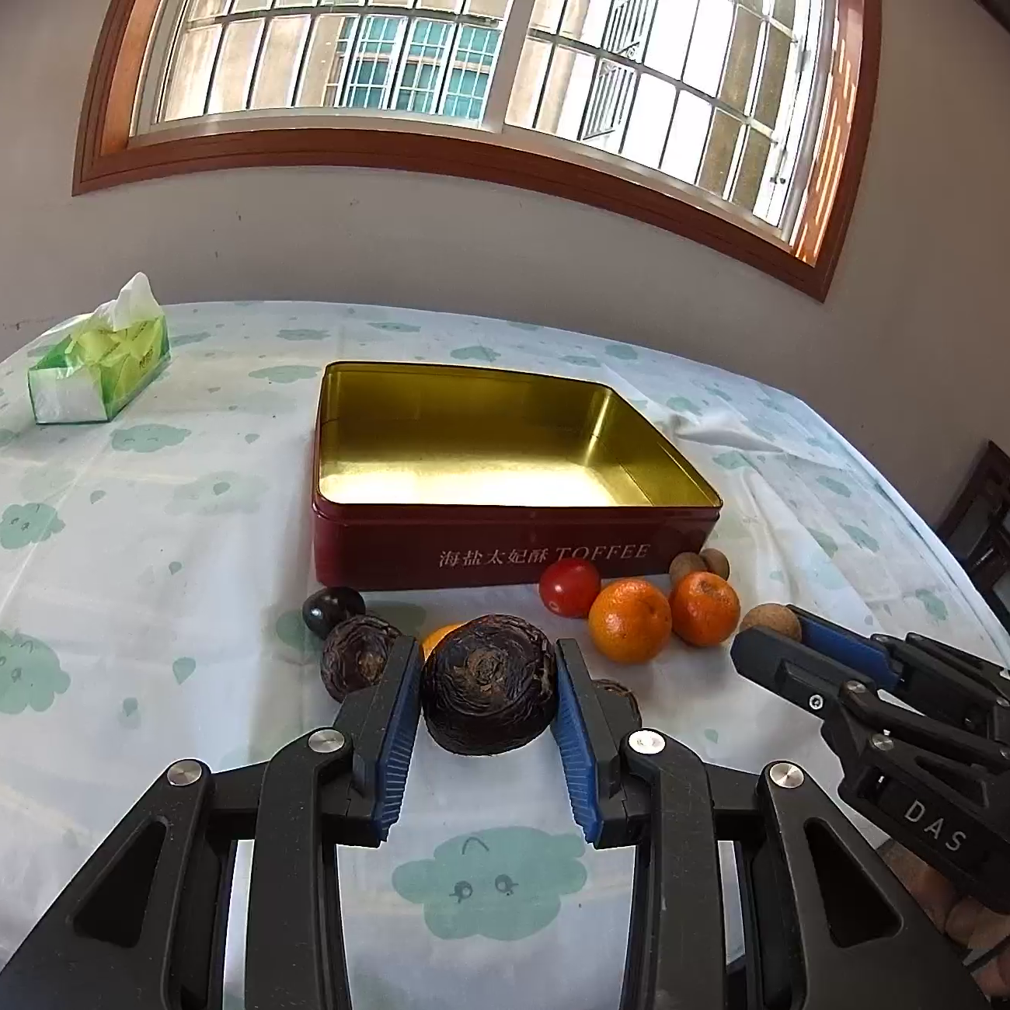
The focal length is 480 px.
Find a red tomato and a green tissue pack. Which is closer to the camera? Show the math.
Red tomato: pixel (569, 583), depth ≈ 23.0 cm
Green tissue pack: pixel (103, 356), depth ≈ 28.1 cm
Compare the depths: 23.0 < 28.1
Closer to the camera: red tomato
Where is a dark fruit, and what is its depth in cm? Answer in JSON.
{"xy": [488, 681], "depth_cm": 10.7}
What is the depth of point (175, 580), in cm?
20.4
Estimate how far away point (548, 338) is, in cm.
65.2
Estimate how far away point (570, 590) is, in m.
0.229
